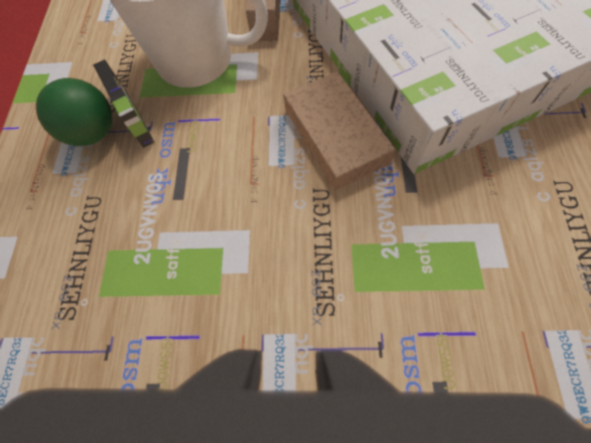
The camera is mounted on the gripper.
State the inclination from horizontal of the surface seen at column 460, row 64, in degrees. 0
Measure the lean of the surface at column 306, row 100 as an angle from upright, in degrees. 90
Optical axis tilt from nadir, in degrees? 24
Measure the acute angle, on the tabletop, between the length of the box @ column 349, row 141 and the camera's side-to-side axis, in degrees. 64
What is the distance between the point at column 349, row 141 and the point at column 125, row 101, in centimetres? 18.3
